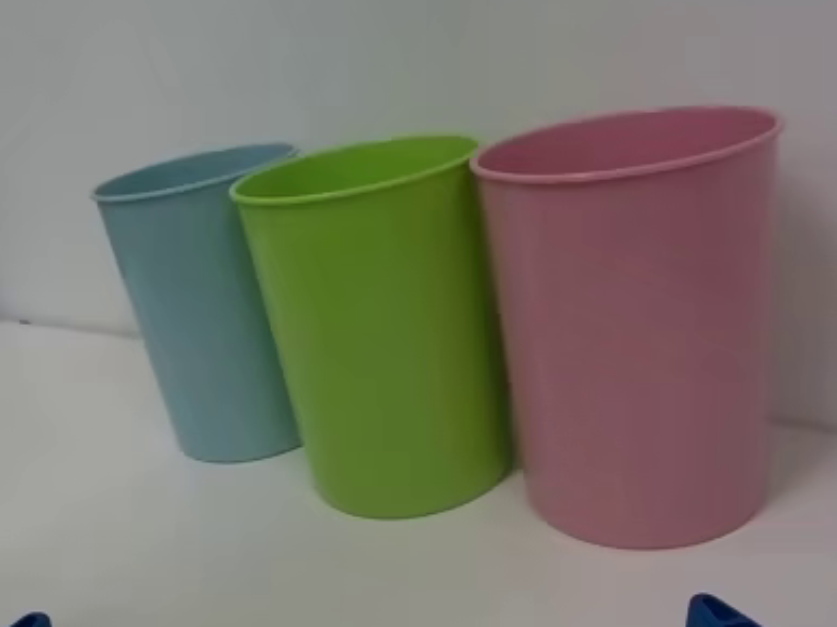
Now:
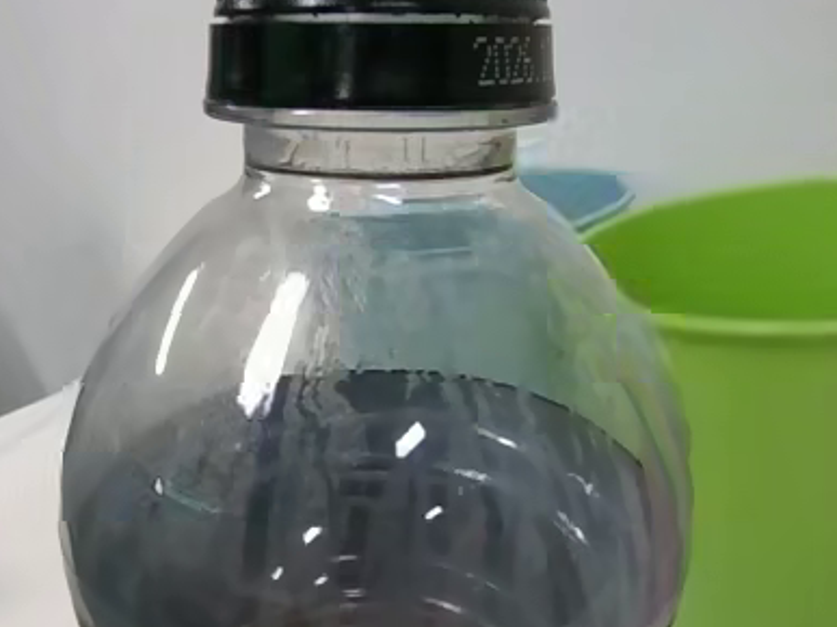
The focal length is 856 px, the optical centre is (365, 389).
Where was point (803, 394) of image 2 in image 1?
[325, 227]
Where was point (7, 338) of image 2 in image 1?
out of view
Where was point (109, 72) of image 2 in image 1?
out of view
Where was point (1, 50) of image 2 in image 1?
out of view
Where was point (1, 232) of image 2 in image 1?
out of view
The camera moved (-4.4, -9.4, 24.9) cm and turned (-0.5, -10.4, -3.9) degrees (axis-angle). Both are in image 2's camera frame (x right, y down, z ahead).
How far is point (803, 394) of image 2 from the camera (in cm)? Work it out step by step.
In image 1: (325, 227)
Lens distortion: small
Without the rotation = (325, 227) rotated by (0.5, 10.4, 3.9) degrees = (493, 221)
Shift in x = 493 - 803 = -310 px
Pixels from centre = 493 - 365 = 128 px
Depth = (focal length * move right - pixels from centre * move ahead) / shift = (856 * (-4.4) - 128 * 24.9) / (-310) = (-3766.4 - 3187.2) / (-310) = -6953.6 / (-310) = 22.4 cm
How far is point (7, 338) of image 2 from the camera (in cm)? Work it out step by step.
In image 1: out of view, so can't triangulate
Depth ≈ 150.2 cm
